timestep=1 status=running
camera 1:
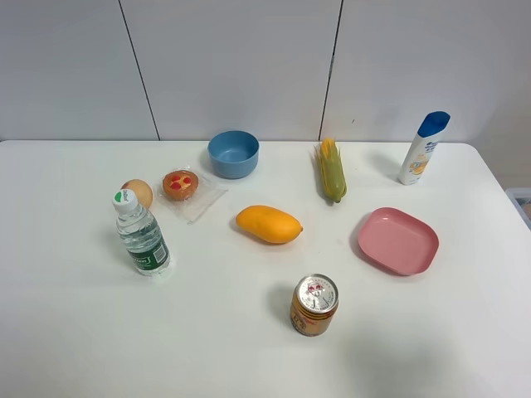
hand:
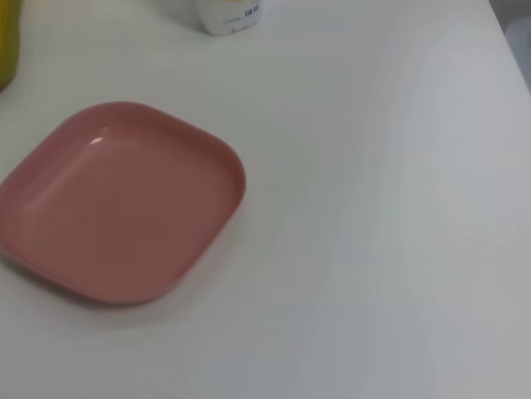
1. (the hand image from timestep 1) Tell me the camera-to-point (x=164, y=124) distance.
477 mm
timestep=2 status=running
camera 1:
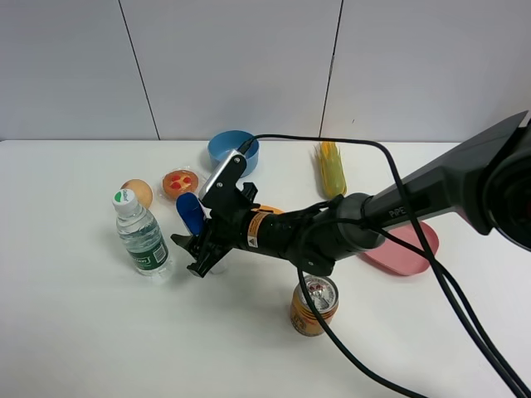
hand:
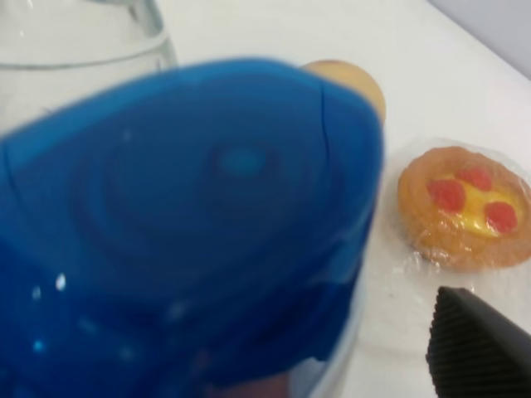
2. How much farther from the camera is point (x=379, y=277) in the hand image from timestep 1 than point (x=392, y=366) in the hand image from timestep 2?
208 mm
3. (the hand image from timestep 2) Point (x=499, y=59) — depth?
404 mm
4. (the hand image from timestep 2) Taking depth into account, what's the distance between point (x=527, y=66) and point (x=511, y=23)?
35 mm
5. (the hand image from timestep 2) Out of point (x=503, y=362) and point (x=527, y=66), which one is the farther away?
point (x=527, y=66)
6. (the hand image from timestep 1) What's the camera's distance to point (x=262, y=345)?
401 mm
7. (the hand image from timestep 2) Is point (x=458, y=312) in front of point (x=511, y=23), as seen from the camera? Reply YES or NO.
YES
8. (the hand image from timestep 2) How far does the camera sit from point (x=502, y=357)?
91 mm
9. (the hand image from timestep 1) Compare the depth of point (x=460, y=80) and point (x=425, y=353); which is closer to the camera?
point (x=425, y=353)
